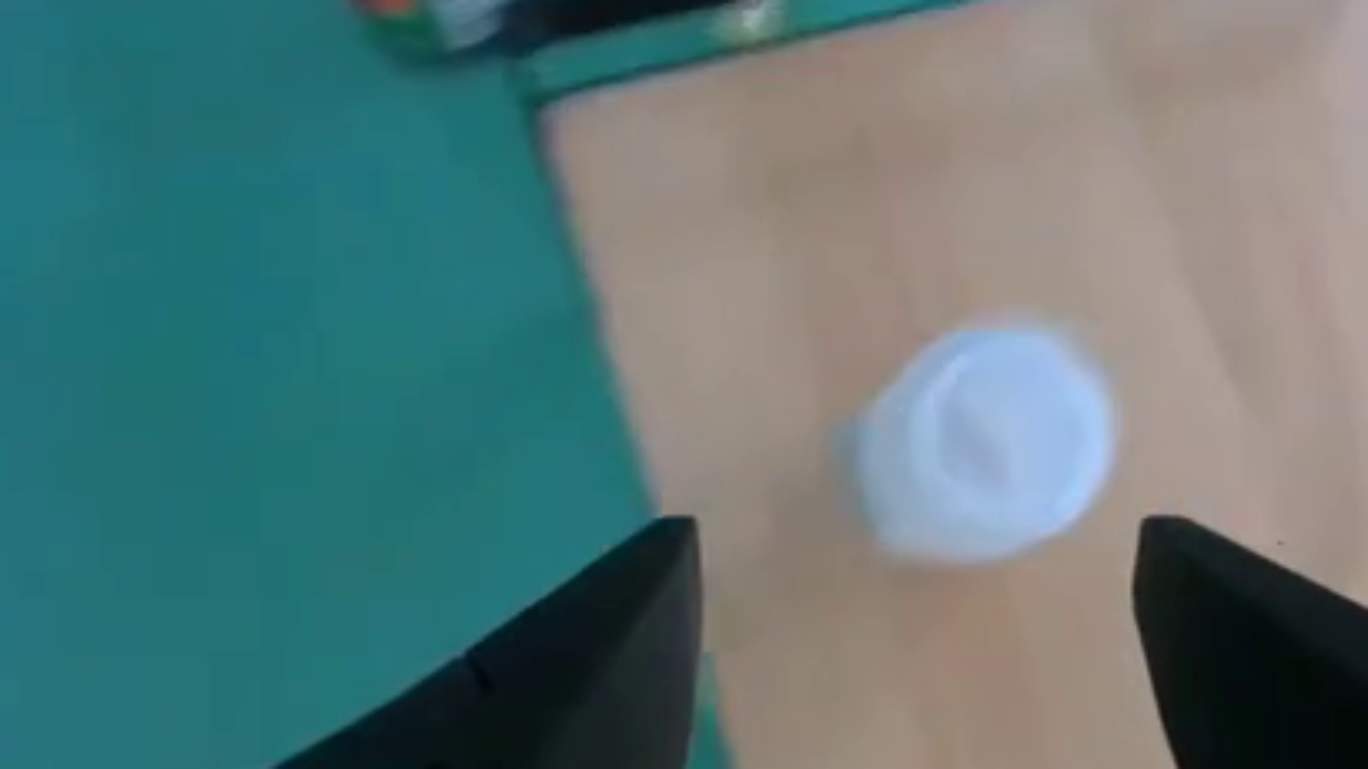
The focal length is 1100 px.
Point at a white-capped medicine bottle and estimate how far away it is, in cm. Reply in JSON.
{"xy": [981, 443], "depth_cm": 15.3}
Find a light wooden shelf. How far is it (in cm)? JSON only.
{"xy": [1219, 235], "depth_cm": 22.2}
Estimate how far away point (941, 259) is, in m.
0.218
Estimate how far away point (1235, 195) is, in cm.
22.4
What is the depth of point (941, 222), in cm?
22.0
